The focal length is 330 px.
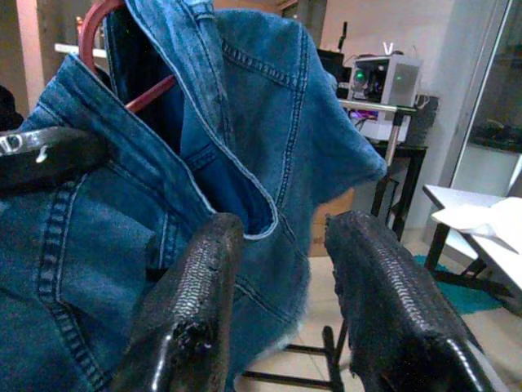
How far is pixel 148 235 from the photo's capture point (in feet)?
0.673

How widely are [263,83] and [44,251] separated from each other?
20.1cm

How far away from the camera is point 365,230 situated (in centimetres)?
8.2

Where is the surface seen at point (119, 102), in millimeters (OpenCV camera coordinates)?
(-84, -53, 196)

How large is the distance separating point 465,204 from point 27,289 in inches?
32.21

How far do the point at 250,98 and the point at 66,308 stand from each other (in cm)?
20.1

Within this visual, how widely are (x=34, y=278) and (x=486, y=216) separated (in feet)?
2.258

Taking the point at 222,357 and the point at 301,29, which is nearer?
the point at 222,357

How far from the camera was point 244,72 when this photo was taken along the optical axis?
0.272 metres

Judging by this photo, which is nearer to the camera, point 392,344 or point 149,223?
point 392,344

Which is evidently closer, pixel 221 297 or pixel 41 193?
pixel 221 297

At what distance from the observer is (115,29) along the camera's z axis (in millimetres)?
218

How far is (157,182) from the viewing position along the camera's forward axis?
0.683 ft

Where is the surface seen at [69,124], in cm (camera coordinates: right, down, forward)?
(-11.1, -3.8, 19.0)

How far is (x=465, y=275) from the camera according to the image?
35.06 inches

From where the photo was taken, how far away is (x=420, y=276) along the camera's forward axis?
66 mm

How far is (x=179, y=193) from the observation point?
0.207 meters

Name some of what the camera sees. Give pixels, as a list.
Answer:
- denim (244, 122)
